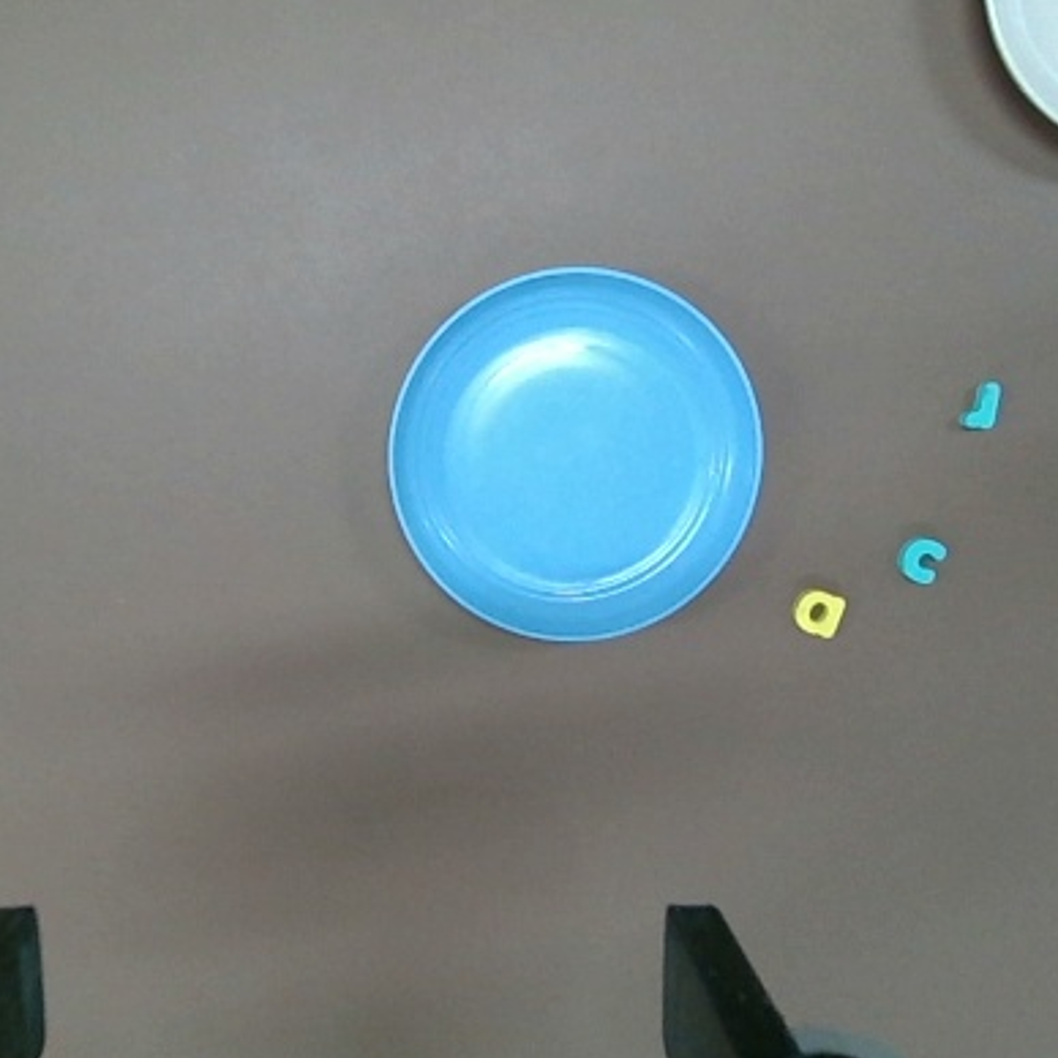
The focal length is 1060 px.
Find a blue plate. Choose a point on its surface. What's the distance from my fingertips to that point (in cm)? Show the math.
Where the fingertips would meet: pixel (356, 929), depth ~ 16.4 cm
Blue plate: pixel (576, 456), depth ~ 57.4 cm
Ahead = object depth - fingertip depth = 57.4 - 16.4 = 41.0 cm
Right of the fingertips ~ 9.4 cm
Down from the fingertips ~ -10.2 cm
Straight-line distance = sqrt(ahead**2 + right**2 + down**2) = sqrt(41.0**2 + 9.4**2 + (-10.2)**2) = 43.3 cm
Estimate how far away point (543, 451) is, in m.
0.574
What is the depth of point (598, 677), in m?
0.598
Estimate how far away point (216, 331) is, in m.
0.570
